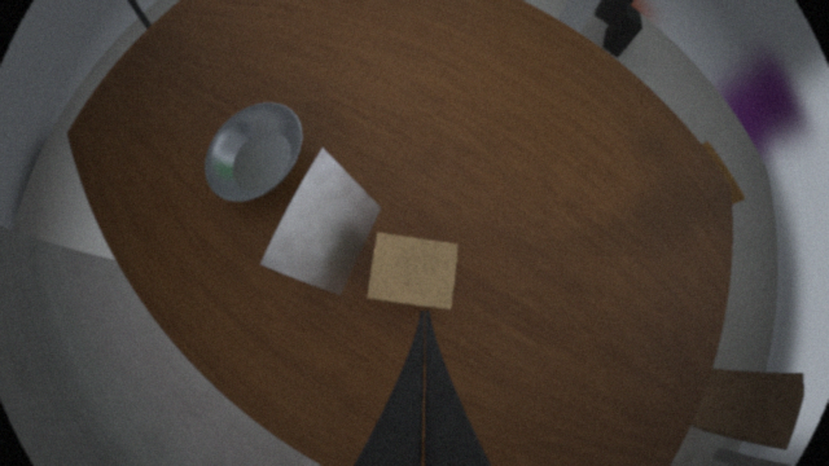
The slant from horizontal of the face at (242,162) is 0°.
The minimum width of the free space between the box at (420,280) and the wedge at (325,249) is 11 millimeters.
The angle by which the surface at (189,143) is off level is 0°.
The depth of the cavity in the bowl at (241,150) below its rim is 26 millimeters.
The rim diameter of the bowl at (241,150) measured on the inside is 105 millimeters.
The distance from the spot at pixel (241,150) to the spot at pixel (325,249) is 160 millimeters.
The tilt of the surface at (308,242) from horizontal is 63°.
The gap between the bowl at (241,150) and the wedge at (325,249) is 42 millimeters.
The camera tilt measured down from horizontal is 76°.
